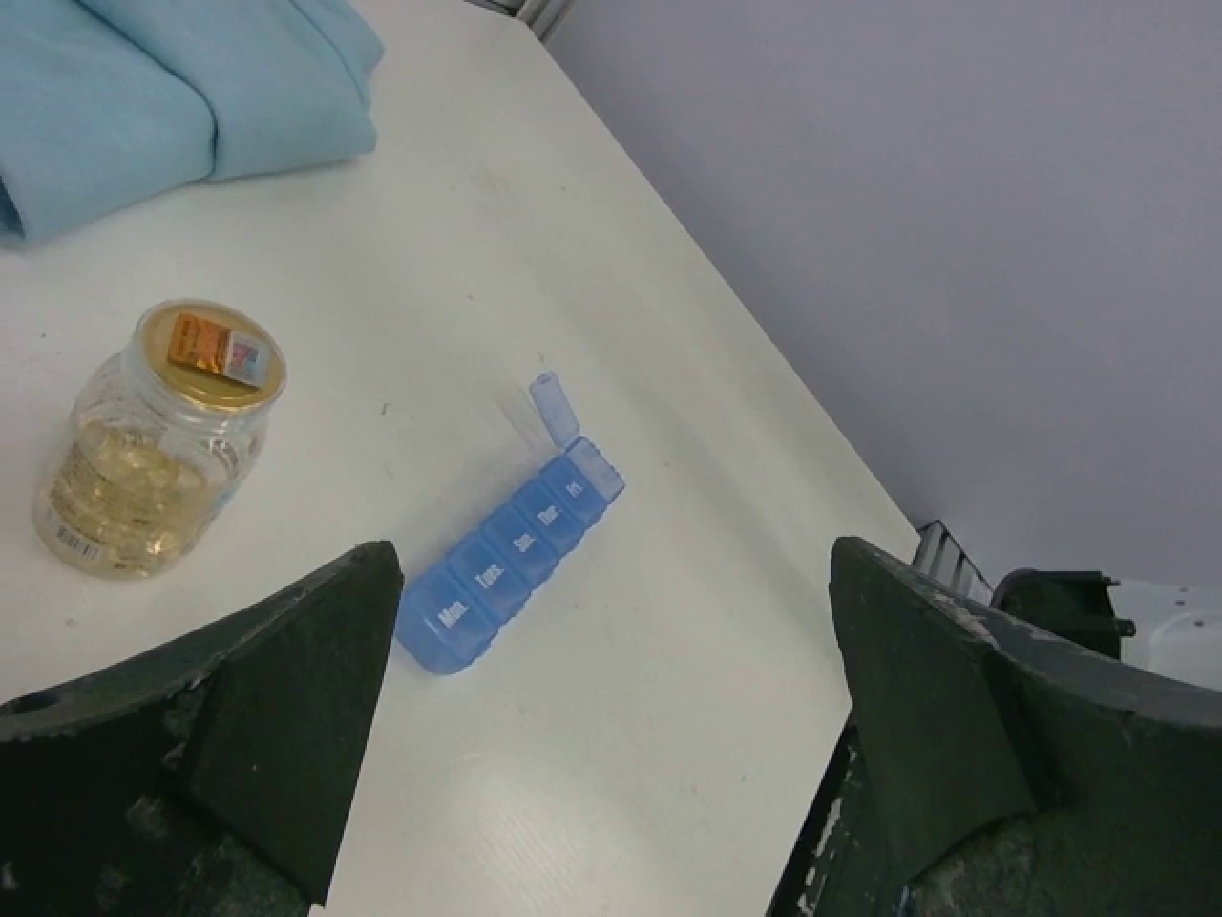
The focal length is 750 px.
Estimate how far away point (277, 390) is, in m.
0.22
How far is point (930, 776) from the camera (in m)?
0.10
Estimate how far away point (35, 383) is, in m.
0.26
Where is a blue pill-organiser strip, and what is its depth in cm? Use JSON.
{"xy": [451, 612], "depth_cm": 30.0}
